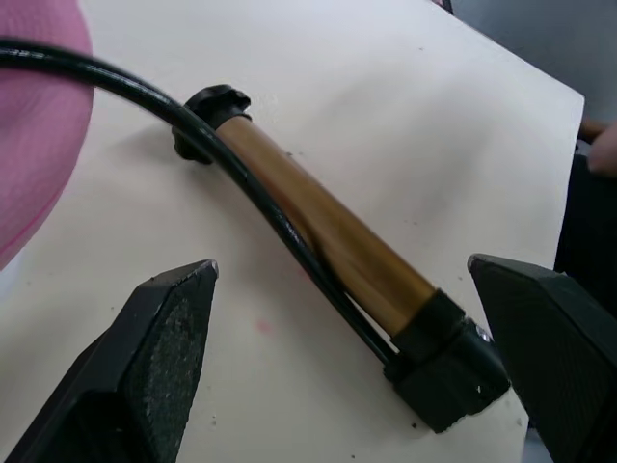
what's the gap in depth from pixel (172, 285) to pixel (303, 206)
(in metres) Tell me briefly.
About 0.09 meters further away.
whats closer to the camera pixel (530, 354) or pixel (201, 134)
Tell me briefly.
It's pixel (530, 354).
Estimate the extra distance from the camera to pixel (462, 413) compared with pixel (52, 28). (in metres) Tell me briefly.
Pixel (462, 413) sits 0.04 meters further back.
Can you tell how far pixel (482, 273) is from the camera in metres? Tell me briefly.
The depth is 0.09 meters.
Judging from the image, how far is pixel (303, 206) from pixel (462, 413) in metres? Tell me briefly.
That's roughly 0.10 meters.
